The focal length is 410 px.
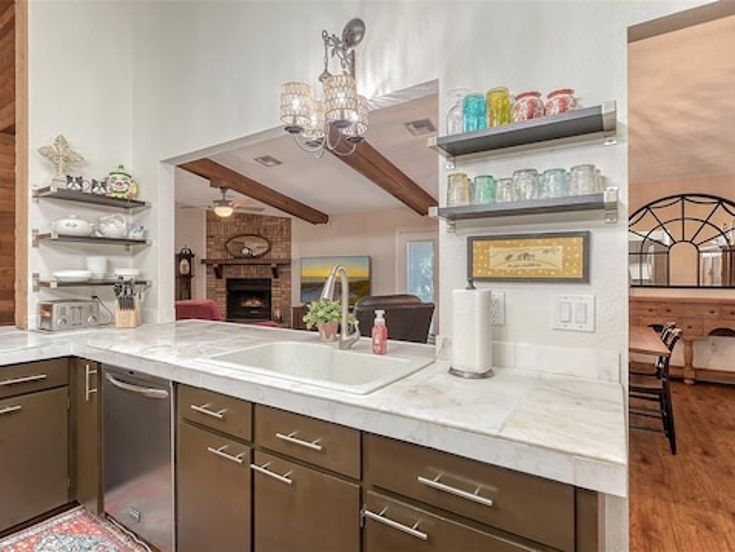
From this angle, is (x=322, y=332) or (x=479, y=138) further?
(x=322, y=332)

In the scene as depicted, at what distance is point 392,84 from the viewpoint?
177 cm

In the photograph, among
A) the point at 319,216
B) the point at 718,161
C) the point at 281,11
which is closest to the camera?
the point at 281,11

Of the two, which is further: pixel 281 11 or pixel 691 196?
pixel 691 196

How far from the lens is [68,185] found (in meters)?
2.32

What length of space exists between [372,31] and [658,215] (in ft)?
14.9

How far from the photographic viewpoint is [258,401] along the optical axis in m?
1.27

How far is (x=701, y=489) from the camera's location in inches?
96.9

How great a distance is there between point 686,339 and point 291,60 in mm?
4887

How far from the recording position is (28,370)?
5.77 feet

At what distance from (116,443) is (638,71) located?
3.50 metres

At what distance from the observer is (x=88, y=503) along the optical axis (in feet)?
6.17

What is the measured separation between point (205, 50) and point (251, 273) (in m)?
5.71

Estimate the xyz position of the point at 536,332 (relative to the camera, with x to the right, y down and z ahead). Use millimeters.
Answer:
(593, 198, 1495)

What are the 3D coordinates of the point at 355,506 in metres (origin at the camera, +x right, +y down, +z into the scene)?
(-0.04, 0.62, 1.11)

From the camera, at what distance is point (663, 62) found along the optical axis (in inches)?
99.7

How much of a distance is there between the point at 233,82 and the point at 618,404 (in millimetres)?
2362

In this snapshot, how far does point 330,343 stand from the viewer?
191cm

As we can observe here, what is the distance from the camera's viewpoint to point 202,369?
4.67ft

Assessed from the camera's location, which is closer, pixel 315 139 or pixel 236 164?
pixel 315 139

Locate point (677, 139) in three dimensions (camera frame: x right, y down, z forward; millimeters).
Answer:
(2666, -1181, 3736)

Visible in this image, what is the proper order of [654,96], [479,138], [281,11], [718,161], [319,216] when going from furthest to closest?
[319,216] → [718,161] → [654,96] → [281,11] → [479,138]

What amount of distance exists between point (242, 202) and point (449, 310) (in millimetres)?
5557
